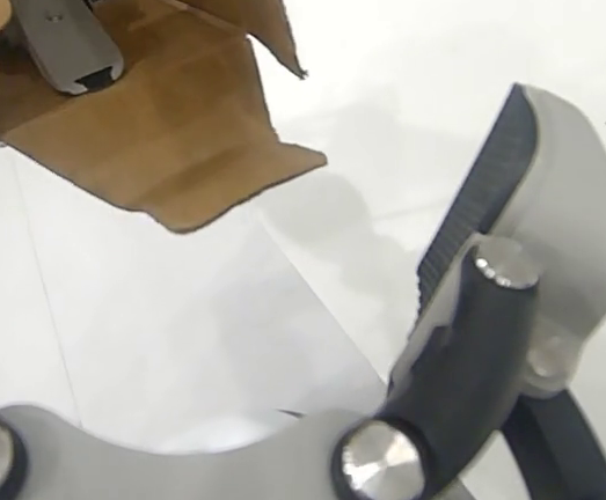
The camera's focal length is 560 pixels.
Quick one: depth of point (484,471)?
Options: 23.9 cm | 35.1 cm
35.1 cm
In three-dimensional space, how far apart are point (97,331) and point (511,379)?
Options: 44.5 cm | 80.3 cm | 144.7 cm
144.7 cm
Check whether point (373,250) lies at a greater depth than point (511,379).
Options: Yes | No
Yes
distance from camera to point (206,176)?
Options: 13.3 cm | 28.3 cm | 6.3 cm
13.3 cm
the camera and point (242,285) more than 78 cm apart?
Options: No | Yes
Yes
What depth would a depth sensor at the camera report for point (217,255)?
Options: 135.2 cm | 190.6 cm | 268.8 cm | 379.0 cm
135.2 cm
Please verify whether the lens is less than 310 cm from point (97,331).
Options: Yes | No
Yes
